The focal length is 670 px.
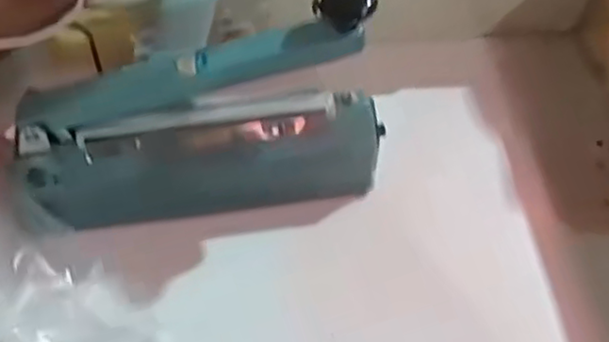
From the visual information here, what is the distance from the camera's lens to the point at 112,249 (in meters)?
0.51

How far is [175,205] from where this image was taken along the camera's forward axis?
1.745ft

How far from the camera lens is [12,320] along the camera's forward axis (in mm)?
469

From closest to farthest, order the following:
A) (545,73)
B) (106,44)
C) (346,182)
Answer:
(346,182)
(106,44)
(545,73)

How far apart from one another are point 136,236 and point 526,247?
1.082 feet

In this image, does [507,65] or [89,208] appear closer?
[89,208]

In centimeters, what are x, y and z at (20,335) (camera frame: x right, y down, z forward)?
(-20.8, 12.1, 46.9)

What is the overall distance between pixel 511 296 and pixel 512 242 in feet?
0.16

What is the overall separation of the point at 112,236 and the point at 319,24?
0.23 meters

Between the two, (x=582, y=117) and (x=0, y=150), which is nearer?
(x=0, y=150)

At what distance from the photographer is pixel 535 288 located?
574 mm

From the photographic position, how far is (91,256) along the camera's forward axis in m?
0.51

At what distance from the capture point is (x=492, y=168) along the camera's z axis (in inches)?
25.52

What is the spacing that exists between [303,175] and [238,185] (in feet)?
0.18

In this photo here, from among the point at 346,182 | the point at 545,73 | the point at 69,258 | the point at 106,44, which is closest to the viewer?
the point at 69,258

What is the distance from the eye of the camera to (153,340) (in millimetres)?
513

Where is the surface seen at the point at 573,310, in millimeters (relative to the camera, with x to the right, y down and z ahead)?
(216, 113, 574)

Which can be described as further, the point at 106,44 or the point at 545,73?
the point at 545,73

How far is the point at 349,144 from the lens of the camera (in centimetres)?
56.9

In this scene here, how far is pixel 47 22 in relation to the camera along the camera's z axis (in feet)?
1.63

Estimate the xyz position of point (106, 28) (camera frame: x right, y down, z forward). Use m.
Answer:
(-0.199, -0.143, 0.649)

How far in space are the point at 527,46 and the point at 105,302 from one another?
20.20 inches

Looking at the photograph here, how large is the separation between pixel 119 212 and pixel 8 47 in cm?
15.2
